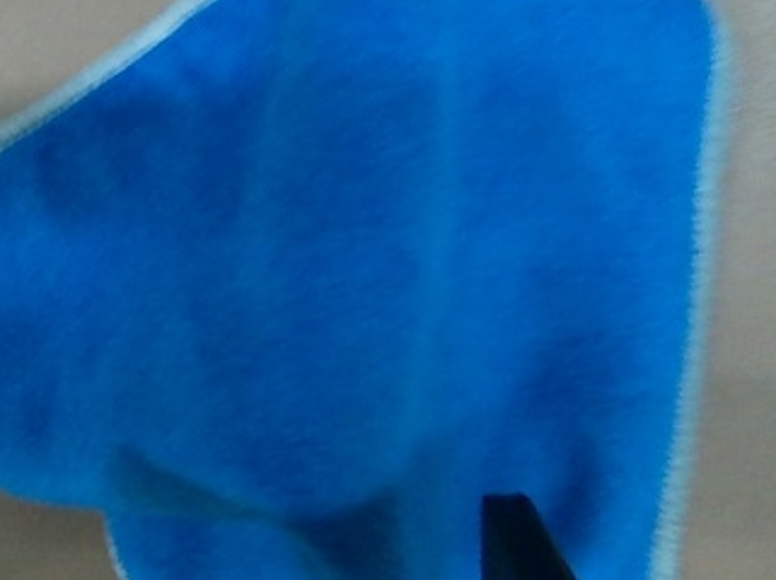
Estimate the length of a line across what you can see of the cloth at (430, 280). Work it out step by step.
True span ≈ 17.5 cm
Edge pixels: (107, 529), (719, 60)
Span in the image = √((719 − 107)² + (529 − 60)²) = 771 px
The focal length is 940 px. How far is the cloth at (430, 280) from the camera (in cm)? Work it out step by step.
Depth = focal length × true span ÷ span in the image = 940 × 17.5 ÷ 771 = 21.3 cm
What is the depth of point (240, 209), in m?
0.210
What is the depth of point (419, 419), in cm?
20.2
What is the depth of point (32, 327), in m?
0.222
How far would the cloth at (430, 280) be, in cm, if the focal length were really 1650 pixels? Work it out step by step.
Depth = focal length × true span ÷ span in the image = 1650 × 17.5 ÷ 771 = 37.5 cm
